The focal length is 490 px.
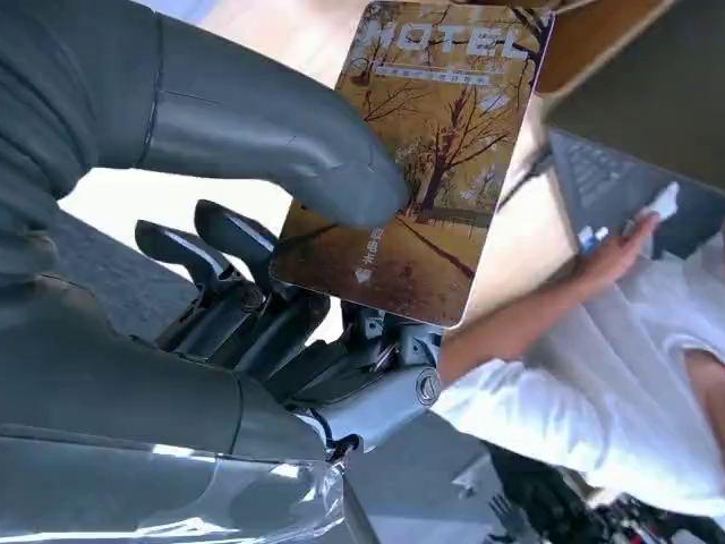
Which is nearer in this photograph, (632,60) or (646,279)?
(632,60)

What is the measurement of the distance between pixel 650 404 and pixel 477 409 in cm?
22.0

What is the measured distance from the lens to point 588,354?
0.597 meters

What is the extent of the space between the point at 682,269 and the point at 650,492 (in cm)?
29.5

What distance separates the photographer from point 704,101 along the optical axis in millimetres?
318

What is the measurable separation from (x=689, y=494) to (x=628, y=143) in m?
0.446

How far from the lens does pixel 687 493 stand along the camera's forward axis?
0.538 m

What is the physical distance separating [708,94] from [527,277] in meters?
0.295

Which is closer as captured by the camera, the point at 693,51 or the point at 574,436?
the point at 693,51

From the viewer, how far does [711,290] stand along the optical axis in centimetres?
61.5

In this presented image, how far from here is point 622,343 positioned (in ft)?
1.977

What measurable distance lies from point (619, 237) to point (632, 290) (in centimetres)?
8.4

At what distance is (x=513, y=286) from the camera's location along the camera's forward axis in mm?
583

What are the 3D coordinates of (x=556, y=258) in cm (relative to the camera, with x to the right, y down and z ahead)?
(24.0, -1.6, 59.0)

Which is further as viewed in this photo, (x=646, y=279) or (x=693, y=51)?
(x=646, y=279)

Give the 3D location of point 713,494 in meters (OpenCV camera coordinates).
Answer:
(0.404, 0.257, 0.531)

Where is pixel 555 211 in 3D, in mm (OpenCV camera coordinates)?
(214, -67, 529)

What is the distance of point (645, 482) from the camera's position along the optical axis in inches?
21.36

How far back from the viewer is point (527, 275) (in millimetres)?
583

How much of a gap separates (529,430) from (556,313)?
5.93 inches

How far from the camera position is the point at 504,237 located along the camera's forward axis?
1.688ft
